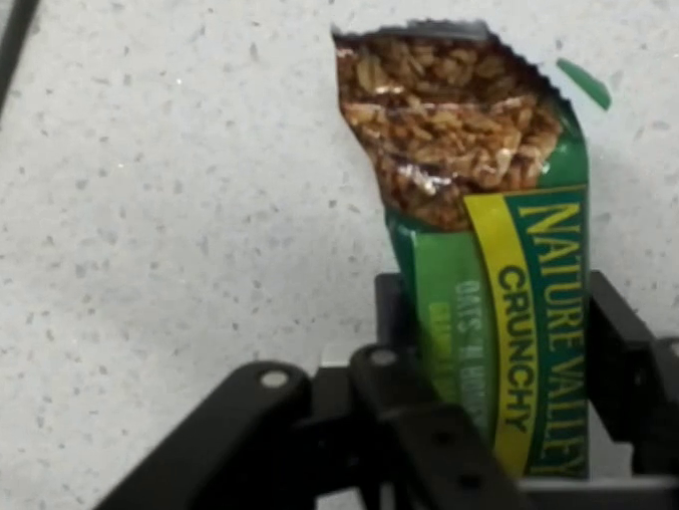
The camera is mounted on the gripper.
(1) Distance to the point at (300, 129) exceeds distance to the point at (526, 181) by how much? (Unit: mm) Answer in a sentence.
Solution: Measured from the camera, the point at (300, 129) sits behind the point at (526, 181) by 53 millimeters.
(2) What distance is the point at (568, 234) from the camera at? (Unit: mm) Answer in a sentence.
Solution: Measured from the camera, the point at (568, 234) is 141 millimeters away.
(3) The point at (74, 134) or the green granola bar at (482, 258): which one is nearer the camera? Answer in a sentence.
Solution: Measured from the camera, the closer of the point at (74, 134) and the green granola bar at (482, 258) is the green granola bar at (482, 258).
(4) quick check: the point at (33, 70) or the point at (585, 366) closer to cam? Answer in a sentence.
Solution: Comparing how far the point at (33, 70) and the point at (585, 366) are from the camera, the nearer is the point at (585, 366).
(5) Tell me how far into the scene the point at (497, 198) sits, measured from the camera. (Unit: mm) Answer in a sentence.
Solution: The depth of the point at (497, 198) is 139 millimeters.
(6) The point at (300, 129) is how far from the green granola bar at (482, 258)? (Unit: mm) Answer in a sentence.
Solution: Measured in 3D, the distance from the green granola bar at (482, 258) to the point at (300, 129) is 71 millimeters.
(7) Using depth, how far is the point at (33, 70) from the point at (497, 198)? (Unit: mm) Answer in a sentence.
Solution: A straight line from the point at (33, 70) to the point at (497, 198) would be 136 millimeters long.
